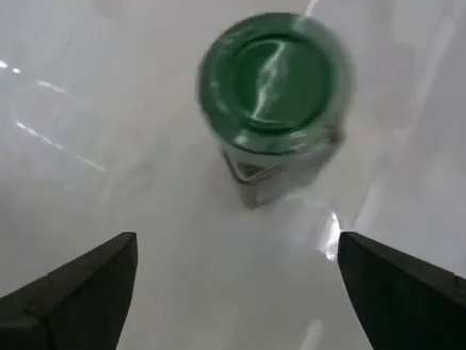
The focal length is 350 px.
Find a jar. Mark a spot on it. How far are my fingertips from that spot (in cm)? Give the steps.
Where the fingertips would meet: at (239, 246), depth ≈ 11.0 cm
Jar: at (274, 86), depth ≈ 9.8 cm
Ahead = object depth - fingertip depth = 9.8 - 11.0 = -1.2 cm
Right of the fingertips ≈ 0.9 cm
Down from the fingertips ≈ -4.7 cm
Total distance = √(ahead² + right² + down²) = √((-1.2)² + 0.9² + (-4.7)²) = 4.9 cm
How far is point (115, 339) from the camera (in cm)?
8.9
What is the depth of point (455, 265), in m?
0.18
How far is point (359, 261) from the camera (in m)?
0.09
